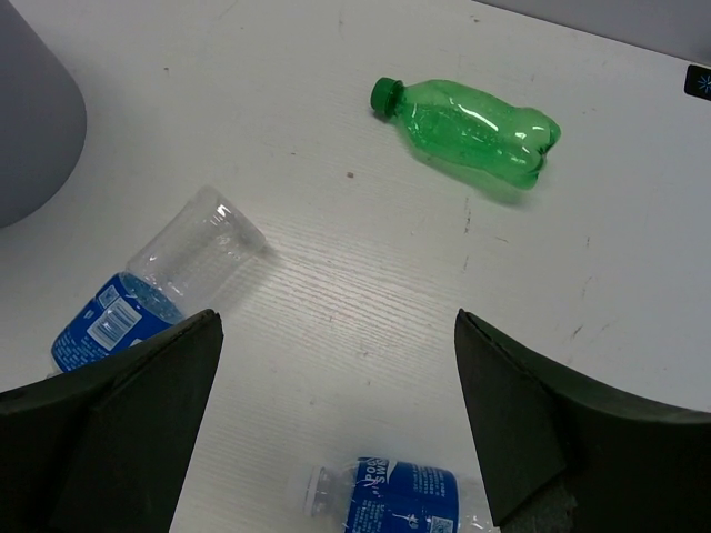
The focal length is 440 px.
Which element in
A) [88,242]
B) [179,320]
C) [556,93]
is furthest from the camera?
[556,93]

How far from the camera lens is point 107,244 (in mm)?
375

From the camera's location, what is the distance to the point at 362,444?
341 mm

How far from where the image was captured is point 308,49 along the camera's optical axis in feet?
1.374

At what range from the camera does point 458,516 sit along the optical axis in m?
0.276

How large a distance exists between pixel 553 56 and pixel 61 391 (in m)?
0.480

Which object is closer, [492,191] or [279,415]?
[279,415]

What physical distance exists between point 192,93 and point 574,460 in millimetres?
437

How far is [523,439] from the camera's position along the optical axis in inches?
3.49

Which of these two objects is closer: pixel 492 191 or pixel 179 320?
pixel 179 320

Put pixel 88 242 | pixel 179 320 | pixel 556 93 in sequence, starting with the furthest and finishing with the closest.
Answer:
1. pixel 556 93
2. pixel 88 242
3. pixel 179 320

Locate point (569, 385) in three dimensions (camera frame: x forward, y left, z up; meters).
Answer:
(0.084, -0.042, -0.022)

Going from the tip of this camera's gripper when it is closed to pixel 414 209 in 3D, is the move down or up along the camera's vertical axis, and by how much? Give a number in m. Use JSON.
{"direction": "up", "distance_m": 0.073}

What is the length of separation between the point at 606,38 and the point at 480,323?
439 millimetres

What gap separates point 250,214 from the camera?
38.2cm

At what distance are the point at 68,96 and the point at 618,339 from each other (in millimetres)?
522

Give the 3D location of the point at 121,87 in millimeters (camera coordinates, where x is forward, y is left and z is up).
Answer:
(410, 223, 177)

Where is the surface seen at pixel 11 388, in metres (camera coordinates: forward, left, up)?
(0.348, 0.278, -0.093)

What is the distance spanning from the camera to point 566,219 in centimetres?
38.2

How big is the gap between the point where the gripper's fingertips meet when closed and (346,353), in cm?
21.2

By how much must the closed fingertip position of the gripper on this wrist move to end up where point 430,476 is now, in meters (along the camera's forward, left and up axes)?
(0.144, -0.057, -0.122)

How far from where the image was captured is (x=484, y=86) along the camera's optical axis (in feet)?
1.349

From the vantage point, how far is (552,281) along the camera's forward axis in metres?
0.370

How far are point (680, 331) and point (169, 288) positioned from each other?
0.431m

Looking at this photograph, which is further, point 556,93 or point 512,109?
point 556,93

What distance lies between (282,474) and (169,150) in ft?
0.977

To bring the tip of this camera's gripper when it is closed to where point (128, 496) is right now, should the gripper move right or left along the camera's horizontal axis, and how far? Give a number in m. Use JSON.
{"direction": "left", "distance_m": 0.041}
